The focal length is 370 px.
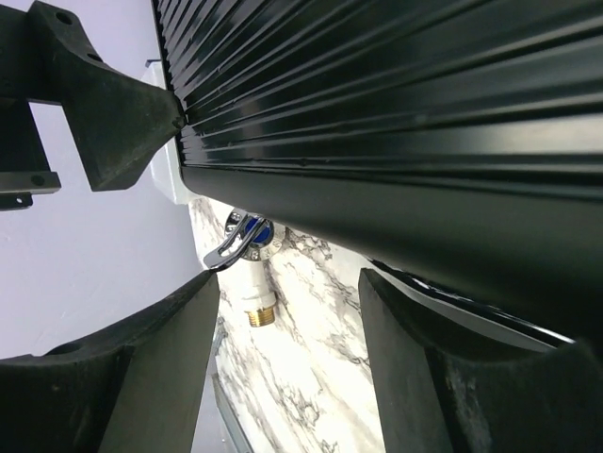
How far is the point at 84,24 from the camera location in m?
0.53

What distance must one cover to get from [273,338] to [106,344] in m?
0.25

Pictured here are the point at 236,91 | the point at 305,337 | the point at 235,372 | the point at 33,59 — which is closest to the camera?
the point at 236,91

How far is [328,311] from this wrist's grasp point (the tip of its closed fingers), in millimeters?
73

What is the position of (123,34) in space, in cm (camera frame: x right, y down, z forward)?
(-27.2, -29.2, 55.2)

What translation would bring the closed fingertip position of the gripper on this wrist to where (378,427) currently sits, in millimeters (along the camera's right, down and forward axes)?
(44, 82, 39)

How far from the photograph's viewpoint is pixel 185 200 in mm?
380

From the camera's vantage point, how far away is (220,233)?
1.386ft

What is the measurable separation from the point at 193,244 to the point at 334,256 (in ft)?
1.64

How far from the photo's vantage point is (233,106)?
0.10 metres

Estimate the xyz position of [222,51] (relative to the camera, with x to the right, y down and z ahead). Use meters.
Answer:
(-0.022, -0.047, 0.099)

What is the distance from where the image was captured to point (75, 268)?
1.898ft

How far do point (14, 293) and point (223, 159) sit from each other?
611 millimetres

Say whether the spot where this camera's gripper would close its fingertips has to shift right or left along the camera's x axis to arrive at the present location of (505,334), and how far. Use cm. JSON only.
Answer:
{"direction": "right", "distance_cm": 6.2}

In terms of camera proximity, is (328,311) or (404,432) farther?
(328,311)

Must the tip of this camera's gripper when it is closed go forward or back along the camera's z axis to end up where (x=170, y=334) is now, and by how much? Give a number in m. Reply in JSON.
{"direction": "back", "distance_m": 0.058}

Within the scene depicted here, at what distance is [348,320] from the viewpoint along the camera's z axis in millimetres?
194

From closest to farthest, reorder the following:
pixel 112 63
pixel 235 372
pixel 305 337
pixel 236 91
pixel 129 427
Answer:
pixel 129 427 → pixel 236 91 → pixel 305 337 → pixel 235 372 → pixel 112 63

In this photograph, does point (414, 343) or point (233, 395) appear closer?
point (414, 343)

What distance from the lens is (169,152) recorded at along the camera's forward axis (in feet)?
1.22

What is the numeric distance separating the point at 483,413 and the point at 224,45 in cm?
9.8

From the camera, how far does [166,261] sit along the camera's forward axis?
63.5 cm

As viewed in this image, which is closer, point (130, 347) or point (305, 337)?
point (130, 347)

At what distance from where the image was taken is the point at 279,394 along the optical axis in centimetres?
33.8

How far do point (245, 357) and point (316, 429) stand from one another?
0.18 m

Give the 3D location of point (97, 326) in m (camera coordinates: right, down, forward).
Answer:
(-0.342, 0.161, 0.608)
